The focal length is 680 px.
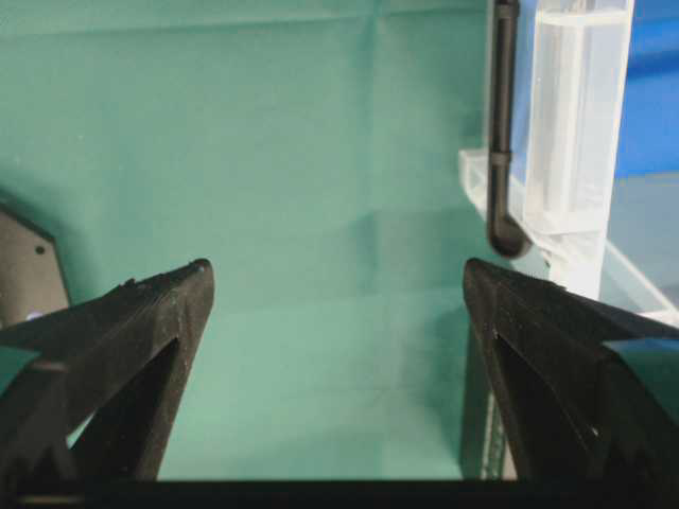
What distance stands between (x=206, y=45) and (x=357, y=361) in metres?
0.219

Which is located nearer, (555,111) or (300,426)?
(555,111)

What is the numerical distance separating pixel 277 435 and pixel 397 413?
8.4 cm

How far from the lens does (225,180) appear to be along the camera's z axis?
1.253 feet

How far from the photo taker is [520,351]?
124 millimetres

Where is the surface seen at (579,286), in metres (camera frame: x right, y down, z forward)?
(0.092, 0.014, 0.247)

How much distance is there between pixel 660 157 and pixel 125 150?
30.8 cm

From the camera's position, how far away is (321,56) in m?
0.356

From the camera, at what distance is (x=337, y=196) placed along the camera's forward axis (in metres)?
0.392

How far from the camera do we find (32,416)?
0.288ft

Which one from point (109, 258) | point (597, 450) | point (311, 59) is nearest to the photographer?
point (597, 450)

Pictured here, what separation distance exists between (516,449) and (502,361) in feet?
0.061

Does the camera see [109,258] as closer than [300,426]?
Yes

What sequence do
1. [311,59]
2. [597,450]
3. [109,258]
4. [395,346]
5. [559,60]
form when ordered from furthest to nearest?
[395,346] > [109,258] > [311,59] > [559,60] > [597,450]

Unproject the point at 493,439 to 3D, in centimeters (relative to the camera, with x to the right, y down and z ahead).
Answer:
(9.7, 11.1, 39.6)

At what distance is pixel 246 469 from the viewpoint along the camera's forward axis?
0.477 m

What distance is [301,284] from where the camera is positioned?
0.415m

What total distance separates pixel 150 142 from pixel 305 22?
0.105m

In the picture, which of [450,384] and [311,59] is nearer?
[311,59]

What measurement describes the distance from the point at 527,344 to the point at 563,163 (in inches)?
4.89

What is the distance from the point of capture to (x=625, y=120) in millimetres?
382

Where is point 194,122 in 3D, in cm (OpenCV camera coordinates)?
(-7.2, -6.9, 36.6)

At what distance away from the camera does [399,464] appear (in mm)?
488
